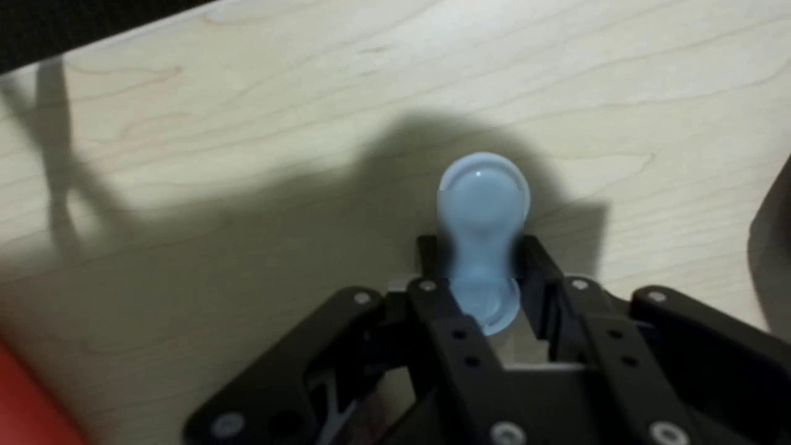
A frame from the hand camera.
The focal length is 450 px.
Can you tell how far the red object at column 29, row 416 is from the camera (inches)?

about 7.0 inches

